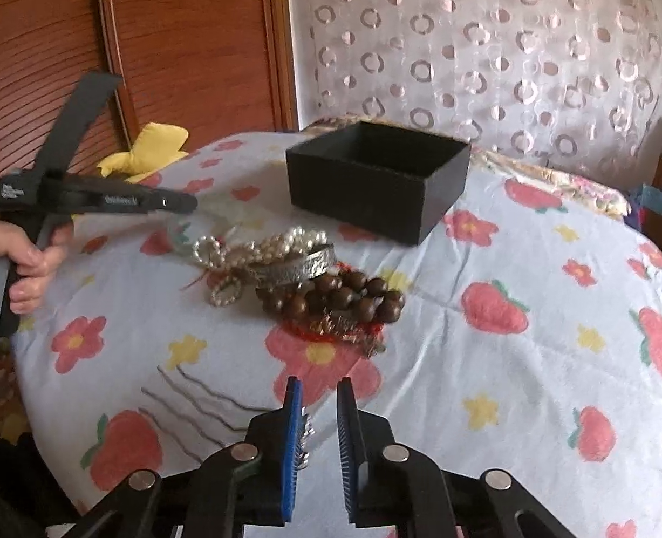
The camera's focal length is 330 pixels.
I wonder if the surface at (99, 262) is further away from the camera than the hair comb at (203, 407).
Yes.

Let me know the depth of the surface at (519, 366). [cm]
Along the camera's viewing axis, the surface at (519, 366) is 15.9 cm out.

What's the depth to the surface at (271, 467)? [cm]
The distance from the camera to the surface at (271, 467) is 7.1 cm.

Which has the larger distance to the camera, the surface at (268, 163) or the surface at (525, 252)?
As for the surface at (268, 163) and the surface at (525, 252), the farther away is the surface at (268, 163).

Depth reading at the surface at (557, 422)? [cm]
The surface at (557, 422) is at a depth of 12.9 cm.

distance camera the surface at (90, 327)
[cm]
The range from the camera to the surface at (90, 327) is 19.3 cm.

